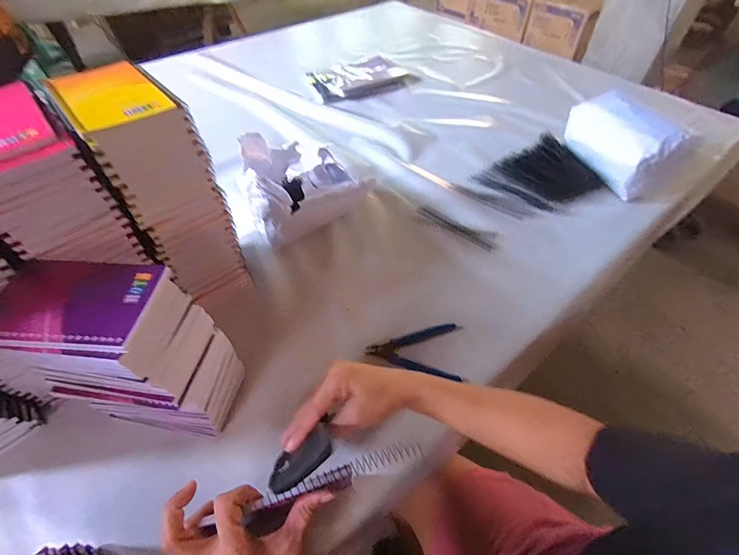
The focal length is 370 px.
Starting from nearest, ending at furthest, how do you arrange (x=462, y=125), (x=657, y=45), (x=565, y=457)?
(x=565, y=457), (x=462, y=125), (x=657, y=45)

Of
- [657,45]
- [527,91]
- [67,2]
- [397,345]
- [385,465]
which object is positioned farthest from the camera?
[67,2]

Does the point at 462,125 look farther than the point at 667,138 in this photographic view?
Yes

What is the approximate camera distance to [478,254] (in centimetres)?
58.8

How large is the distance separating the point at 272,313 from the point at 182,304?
185 mm

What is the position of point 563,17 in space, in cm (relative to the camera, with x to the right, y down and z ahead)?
(81.9, -110.1, 154.5)

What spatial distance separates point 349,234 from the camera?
0.601m

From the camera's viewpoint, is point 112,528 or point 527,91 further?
point 527,91

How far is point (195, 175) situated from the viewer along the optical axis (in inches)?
14.99

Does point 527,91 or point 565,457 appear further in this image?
point 527,91

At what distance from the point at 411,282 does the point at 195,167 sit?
12.40 inches

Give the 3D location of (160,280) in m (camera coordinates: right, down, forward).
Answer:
(-0.180, 0.002, 0.314)

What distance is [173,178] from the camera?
369 millimetres

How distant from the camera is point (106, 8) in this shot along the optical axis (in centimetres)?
185.8

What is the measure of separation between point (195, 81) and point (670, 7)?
1499 millimetres

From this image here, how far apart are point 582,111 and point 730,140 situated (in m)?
0.505

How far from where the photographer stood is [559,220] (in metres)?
0.640

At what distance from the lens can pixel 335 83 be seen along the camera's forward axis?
93.4 cm

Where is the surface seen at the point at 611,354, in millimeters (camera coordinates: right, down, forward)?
(904, 287, 1363)

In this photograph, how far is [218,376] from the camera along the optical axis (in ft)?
1.328

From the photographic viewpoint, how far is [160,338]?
0.312 metres

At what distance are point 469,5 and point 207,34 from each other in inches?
60.06

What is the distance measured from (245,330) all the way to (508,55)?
110.3cm
